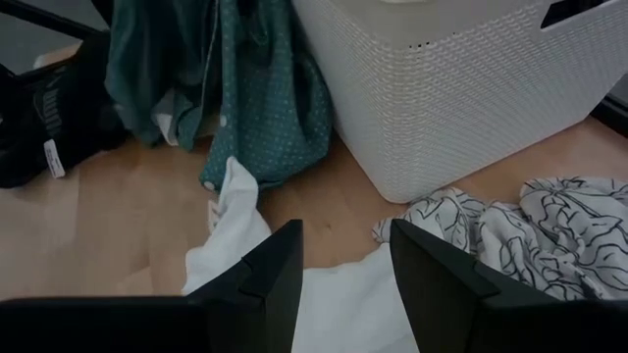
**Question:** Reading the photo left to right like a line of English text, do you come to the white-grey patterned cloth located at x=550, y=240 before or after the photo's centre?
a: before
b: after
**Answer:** b

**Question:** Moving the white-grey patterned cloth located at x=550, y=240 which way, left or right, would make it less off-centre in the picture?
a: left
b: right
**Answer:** a

